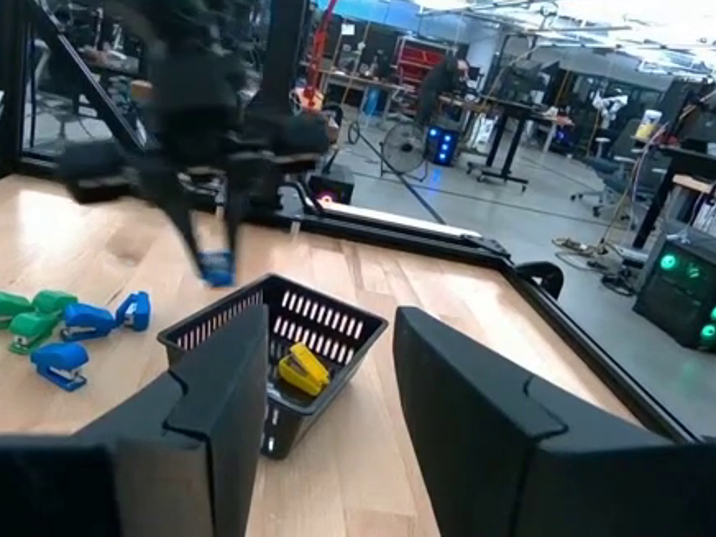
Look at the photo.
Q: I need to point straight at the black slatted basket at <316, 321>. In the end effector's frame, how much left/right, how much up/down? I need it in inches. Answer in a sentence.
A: To center the black slatted basket at <316, 321> on the tool axis, the gripper moves 0.5 in right and 6.6 in down.
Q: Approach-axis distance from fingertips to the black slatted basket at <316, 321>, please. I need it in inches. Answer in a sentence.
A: Projected onto the approach axis, the distance from the fingertips to the black slatted basket at <316, 321> comes to 12.0 in.
